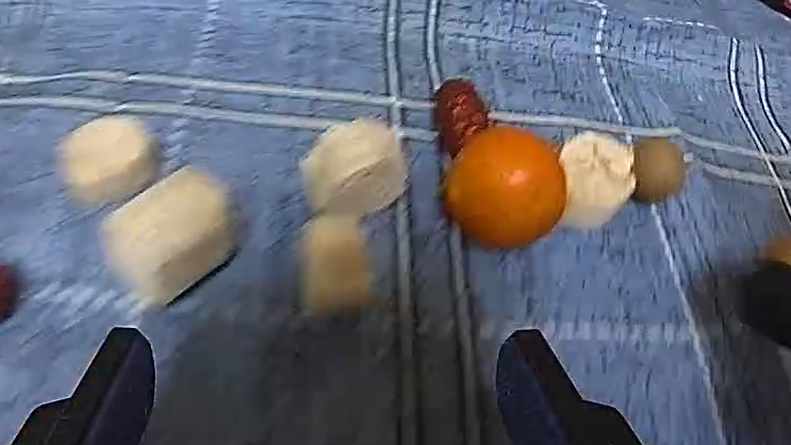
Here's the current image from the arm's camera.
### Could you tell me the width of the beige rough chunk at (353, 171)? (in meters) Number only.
0.028

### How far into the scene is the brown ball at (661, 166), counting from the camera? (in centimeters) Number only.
18.6

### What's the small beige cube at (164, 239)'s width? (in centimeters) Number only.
3.3

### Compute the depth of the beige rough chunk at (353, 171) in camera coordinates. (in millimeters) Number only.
170

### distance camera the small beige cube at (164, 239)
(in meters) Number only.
0.151

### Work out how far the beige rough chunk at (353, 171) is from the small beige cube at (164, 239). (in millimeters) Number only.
52

